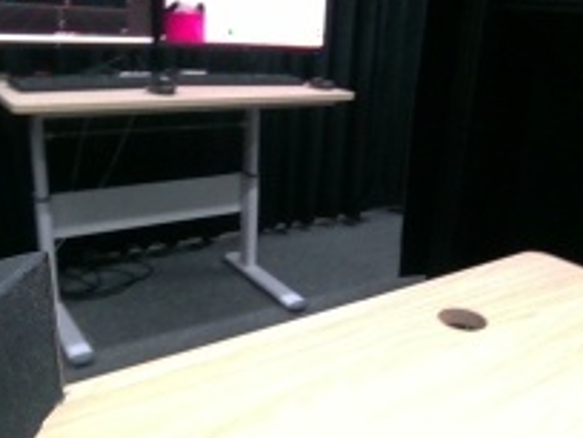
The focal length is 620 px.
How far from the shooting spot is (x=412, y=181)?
195.1 centimetres

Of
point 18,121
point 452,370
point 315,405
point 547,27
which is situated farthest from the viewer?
point 18,121

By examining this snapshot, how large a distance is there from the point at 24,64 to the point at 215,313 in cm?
104.0

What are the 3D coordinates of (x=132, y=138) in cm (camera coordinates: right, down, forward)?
(-58.5, -29.4, 230.1)

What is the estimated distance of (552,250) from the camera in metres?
1.808

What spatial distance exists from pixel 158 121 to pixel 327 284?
887 millimetres

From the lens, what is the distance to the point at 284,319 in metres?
2.110

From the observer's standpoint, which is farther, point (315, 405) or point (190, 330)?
point (190, 330)

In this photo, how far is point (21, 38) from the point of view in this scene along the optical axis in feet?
6.082

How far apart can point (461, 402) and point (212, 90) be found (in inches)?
61.85

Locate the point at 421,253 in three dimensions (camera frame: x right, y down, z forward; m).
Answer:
(0.426, 0.113, 2.032)

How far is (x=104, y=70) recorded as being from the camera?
2.116 metres

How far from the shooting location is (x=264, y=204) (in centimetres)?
282.8

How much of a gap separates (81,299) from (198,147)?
0.731 meters

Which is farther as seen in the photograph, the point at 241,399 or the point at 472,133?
the point at 472,133

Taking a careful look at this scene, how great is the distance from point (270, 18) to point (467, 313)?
177.2 centimetres

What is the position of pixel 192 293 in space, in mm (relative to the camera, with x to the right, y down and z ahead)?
(-360, 273, 2268)

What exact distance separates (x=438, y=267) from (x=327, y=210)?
44.03 inches

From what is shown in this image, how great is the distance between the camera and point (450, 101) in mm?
1866

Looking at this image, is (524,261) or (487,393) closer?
(487,393)

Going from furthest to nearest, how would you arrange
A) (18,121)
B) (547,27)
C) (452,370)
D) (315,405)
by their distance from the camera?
(18,121)
(547,27)
(452,370)
(315,405)

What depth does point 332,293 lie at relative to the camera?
232.0cm

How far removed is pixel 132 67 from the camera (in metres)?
2.193
